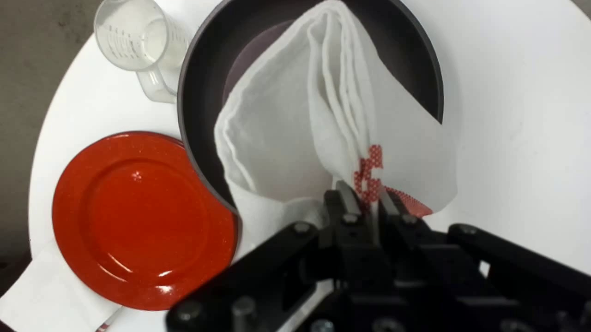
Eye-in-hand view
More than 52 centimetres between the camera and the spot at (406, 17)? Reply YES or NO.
NO
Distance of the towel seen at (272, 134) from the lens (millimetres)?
178 millimetres
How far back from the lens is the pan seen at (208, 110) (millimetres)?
445 millimetres
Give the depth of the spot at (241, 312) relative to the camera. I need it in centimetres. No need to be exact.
8 centimetres
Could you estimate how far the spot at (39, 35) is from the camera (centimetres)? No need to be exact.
120 centimetres
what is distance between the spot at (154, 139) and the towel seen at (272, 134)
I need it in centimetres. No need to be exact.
32 centimetres
